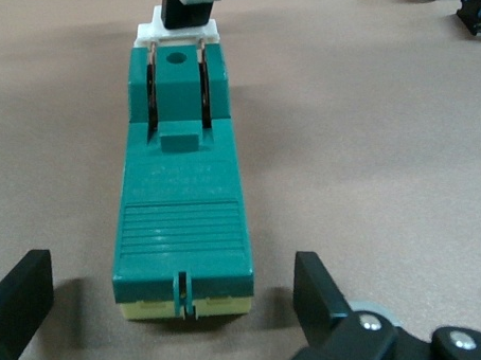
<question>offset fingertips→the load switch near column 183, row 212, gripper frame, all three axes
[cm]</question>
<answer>Right by 0.5 centimeters, then up by 3.3 centimeters, then back by 2.3 centimeters.</answer>
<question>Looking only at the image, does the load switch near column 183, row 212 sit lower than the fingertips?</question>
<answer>No.</answer>
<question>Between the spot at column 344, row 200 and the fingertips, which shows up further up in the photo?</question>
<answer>The spot at column 344, row 200.</answer>
